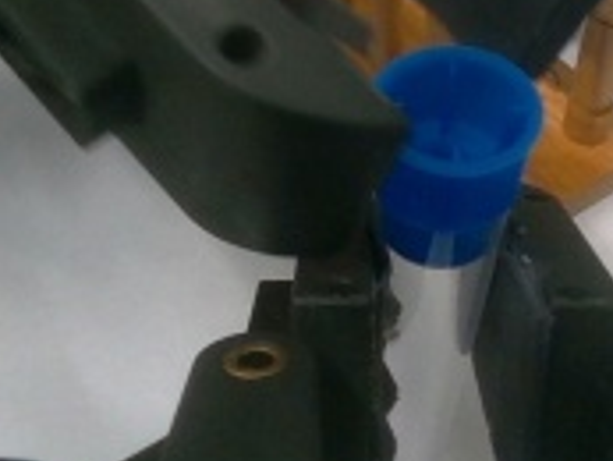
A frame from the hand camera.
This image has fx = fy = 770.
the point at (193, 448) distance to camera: 61 mm
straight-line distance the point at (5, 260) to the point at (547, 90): 189 mm
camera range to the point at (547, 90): 259 mm
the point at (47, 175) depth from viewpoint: 277 mm
